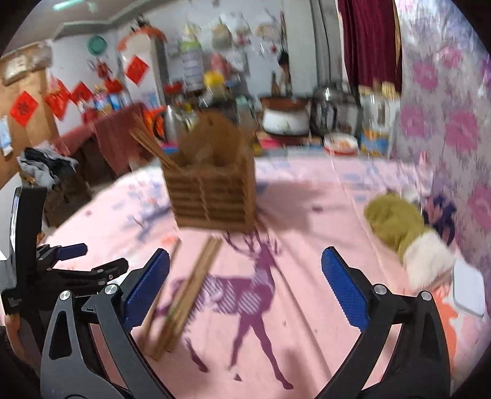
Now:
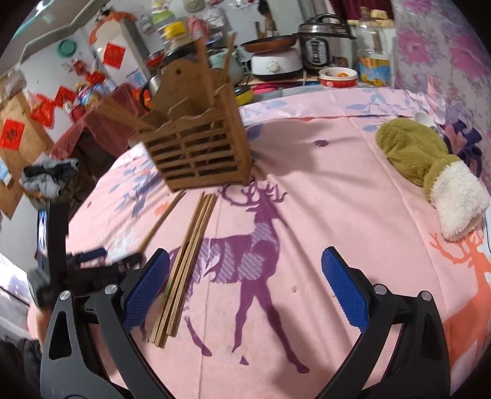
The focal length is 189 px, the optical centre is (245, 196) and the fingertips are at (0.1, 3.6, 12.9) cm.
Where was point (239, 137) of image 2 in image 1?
[251, 195]
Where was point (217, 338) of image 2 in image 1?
[215, 357]
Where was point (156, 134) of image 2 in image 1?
[180, 174]
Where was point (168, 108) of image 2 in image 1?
[194, 152]
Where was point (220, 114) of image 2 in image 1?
[240, 173]
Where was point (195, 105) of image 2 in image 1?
[217, 157]
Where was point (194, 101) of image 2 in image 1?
[218, 152]
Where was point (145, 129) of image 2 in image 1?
[170, 166]
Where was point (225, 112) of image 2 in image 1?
[245, 172]
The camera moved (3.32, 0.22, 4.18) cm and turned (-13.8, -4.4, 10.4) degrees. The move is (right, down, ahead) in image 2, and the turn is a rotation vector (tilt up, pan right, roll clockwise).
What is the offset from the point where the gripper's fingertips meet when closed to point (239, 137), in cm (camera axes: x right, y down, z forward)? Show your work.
In image 1: (251, 195)
Lens distortion: small
Without the rotation = (251, 195) rotated by (13.8, 4.4, -10.4) degrees = (261, 146)
Disparity in x = 261 - 239 = 22 px
Pixels from centre = 261 - 245 = 16 px
Depth = (focal length * move right - pixels from centre * move ahead) / disparity = (189 * 3.32 - 16 * 4.18) / 22 = (627.48 - 66.88) / 22 = 560.6 / 22 = 25.5 cm
Right of the camera: about -0.9 cm
Down from the camera: about -8.2 cm
Offset = (right, down, depth) - fingertips = (-0.9, -8.2, 25.5) - (0.1, 3.6, 12.9) = (-1.0, -11.8, 12.6) cm
Would closing now pinch that exact spot? no
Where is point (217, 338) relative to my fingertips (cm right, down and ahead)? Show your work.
In image 1: (215, 357)
Lens distortion: too large to triangulate
Estimated depth: about 13.2 cm
Right of the camera: about -2.5 cm
Down from the camera: about 12.6 cm
Offset = (right, down, depth) - fingertips = (-2.5, 12.6, 13.2) - (0.1, 3.6, 12.9) = (-2.6, 9.0, 0.3) cm
Would closing now pinch that exact spot? no
